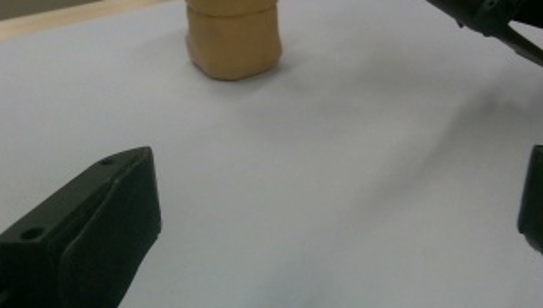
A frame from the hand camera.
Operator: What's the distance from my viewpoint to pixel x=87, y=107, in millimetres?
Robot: 294 millimetres.
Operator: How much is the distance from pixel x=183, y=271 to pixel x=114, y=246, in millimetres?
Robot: 125 millimetres.
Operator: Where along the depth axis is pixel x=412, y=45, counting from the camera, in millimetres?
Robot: 422 millimetres.
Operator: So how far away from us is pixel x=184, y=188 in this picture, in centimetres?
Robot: 23.5 centimetres.
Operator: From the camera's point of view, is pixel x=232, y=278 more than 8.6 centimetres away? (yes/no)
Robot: Yes.
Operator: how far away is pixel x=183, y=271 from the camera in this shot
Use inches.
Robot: 7.6 inches.
